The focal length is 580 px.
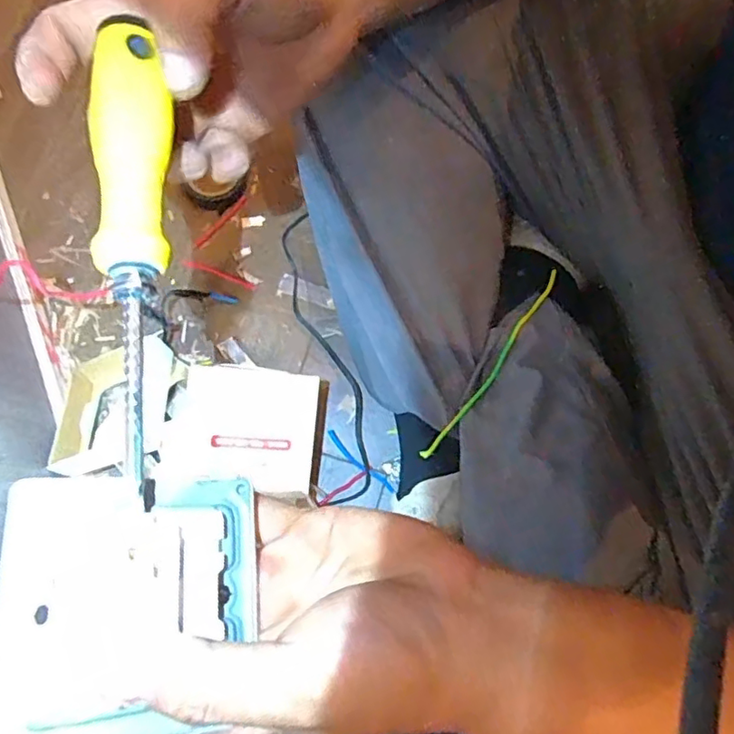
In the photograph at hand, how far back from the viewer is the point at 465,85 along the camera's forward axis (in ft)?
1.214

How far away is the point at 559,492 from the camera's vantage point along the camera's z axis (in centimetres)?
38.2

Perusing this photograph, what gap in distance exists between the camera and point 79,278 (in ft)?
1.853

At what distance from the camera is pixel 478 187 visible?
407mm

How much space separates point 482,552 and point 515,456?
2.79 inches

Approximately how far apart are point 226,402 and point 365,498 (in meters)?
0.158

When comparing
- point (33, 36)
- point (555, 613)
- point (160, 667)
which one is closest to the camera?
point (160, 667)

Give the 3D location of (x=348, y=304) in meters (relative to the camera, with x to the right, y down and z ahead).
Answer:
(-0.015, -0.052, 0.481)

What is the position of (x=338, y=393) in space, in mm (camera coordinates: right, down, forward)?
(-26, 25, 539)

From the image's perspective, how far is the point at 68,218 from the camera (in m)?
0.593

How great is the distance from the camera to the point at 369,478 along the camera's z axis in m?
0.522

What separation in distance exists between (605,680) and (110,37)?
0.315m

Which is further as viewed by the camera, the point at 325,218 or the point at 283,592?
the point at 325,218

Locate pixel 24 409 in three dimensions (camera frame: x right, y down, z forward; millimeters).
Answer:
(-276, 34, 477)

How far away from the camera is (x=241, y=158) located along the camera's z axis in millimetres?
283

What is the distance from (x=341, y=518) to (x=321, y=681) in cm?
7.6

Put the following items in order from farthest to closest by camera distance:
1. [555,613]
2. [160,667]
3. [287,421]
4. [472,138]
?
1. [287,421]
2. [472,138]
3. [555,613]
4. [160,667]

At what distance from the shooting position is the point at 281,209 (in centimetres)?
58.2

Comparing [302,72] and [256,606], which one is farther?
[302,72]

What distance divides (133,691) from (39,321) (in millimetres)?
454

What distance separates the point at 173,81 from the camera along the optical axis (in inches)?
9.05

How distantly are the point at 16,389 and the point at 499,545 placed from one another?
0.395 m

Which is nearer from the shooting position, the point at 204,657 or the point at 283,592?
the point at 204,657
